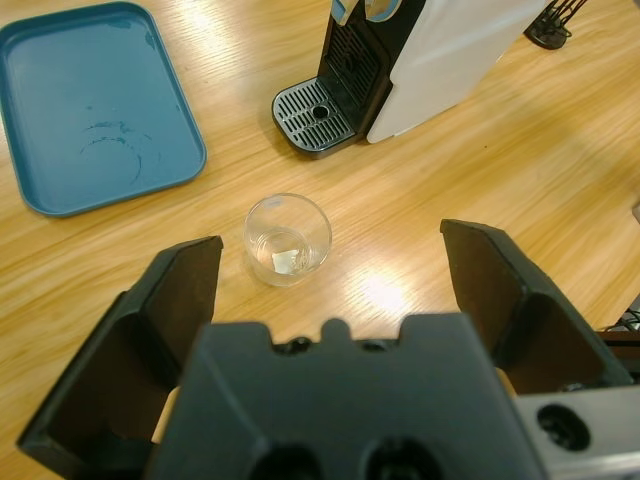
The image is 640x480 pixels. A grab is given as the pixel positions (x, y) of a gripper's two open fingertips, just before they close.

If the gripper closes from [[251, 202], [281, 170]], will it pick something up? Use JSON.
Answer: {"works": false, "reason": "finger_hits_object"}

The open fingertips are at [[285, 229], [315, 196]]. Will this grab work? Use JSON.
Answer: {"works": true}

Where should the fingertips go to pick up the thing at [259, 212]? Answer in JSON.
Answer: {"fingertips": [[235, 227], [263, 236]]}

